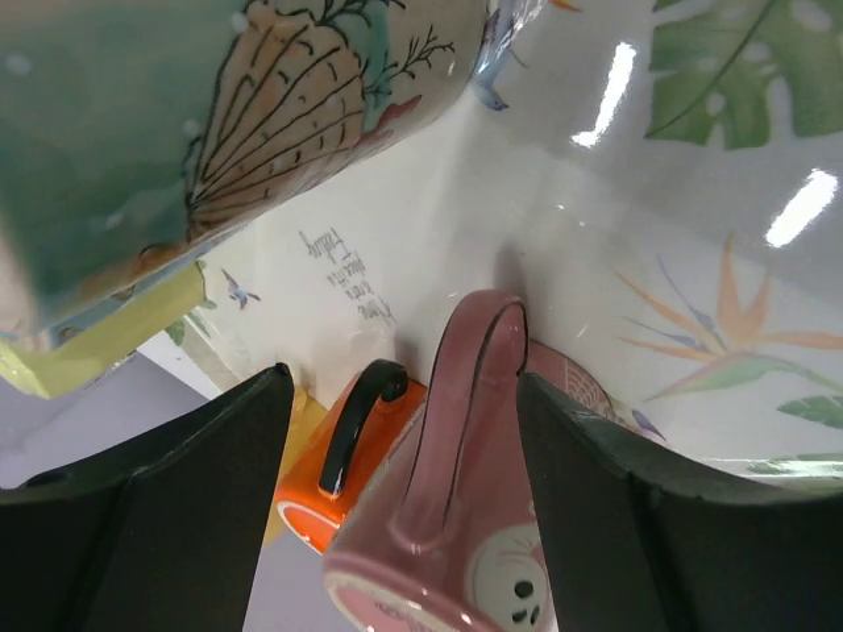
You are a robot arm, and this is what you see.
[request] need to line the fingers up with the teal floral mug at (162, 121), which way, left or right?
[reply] Left.
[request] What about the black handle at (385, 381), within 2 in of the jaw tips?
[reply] No.
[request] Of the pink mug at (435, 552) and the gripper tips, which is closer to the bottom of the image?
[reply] The pink mug at (435, 552).
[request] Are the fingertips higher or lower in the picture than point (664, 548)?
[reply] Higher.
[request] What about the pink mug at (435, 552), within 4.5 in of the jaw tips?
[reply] Yes.
